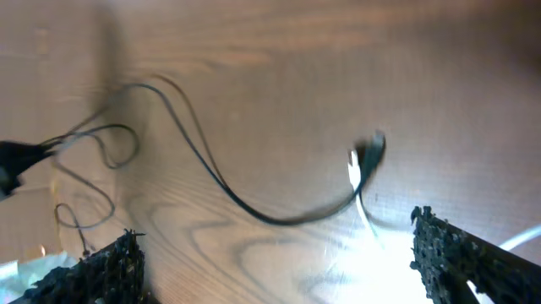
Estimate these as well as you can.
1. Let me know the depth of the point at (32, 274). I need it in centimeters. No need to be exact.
It's 81 cm away.
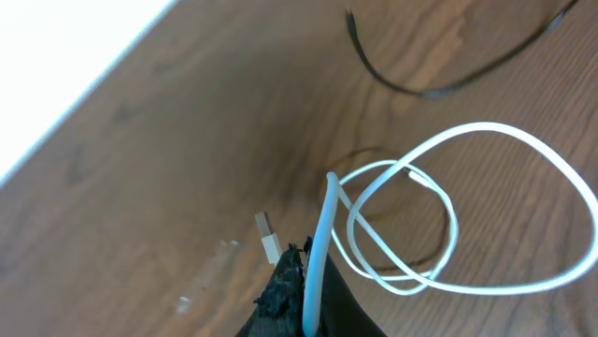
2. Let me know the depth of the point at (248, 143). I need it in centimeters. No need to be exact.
It's 31 cm away.
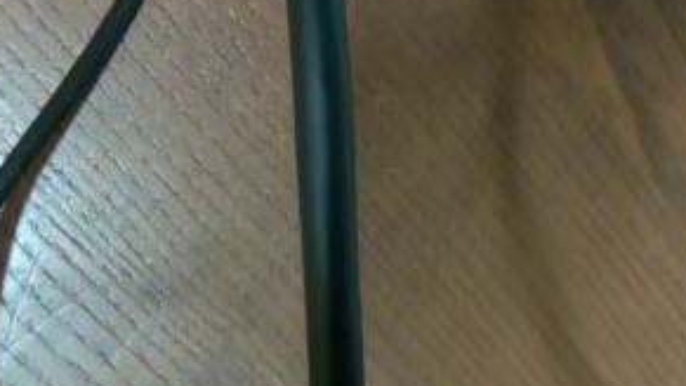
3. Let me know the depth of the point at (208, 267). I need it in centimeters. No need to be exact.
It's 18 cm away.
